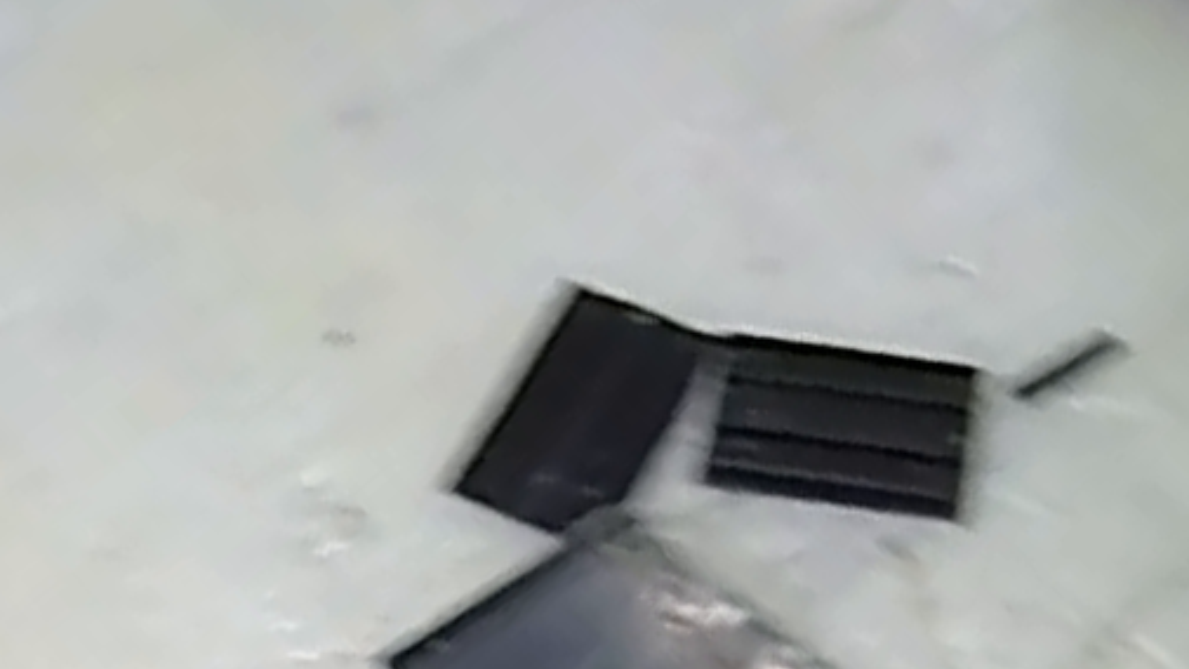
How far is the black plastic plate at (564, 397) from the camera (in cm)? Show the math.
Edges: (652, 312), (519, 521)
Real span ≈ 5.1 cm
Span in the image = √((652 − 519)² + (521 − 312)²) = 248 px
Focal length ≈ 1840 px
Distance = focal length × real span / span in the image = 1840 × 5.1 / 248 = 37.8 cm
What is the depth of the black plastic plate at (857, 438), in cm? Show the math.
Edges: (718, 409), (967, 445)
Real span ≈ 5.2 cm
Span in the image = √((967 − 718)² + (445 − 409)²) = 252 px
Distance = focal length × real span / span in the image = 1840 × 5.2 / 252 = 38.0 cm
